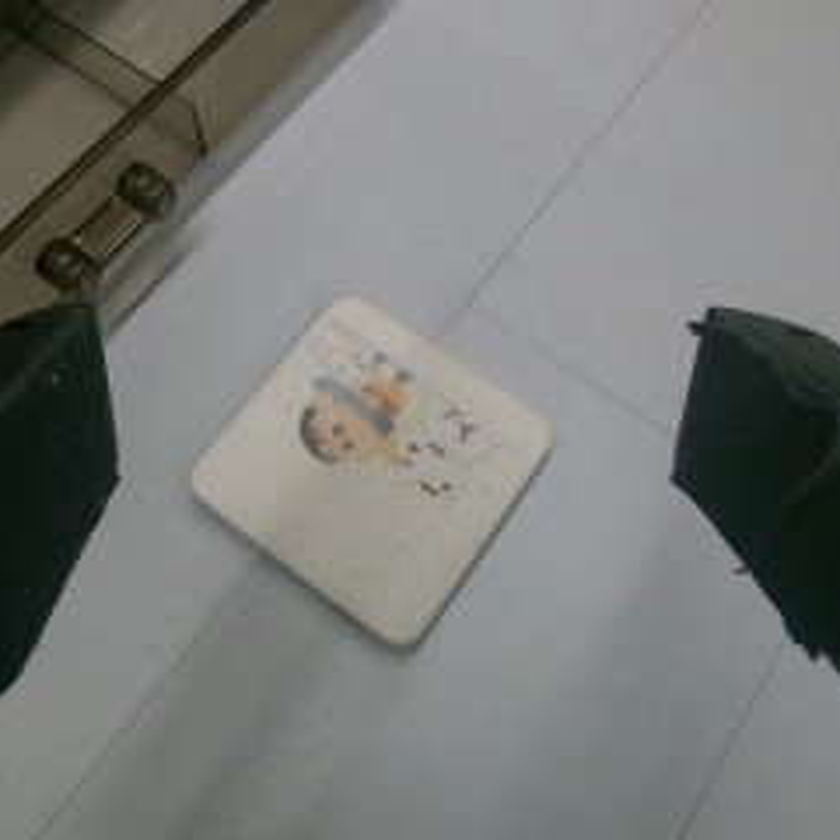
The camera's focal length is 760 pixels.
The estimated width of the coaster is 5.7 cm.
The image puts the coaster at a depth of 15.6 cm.
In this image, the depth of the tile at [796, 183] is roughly 18.6 cm.
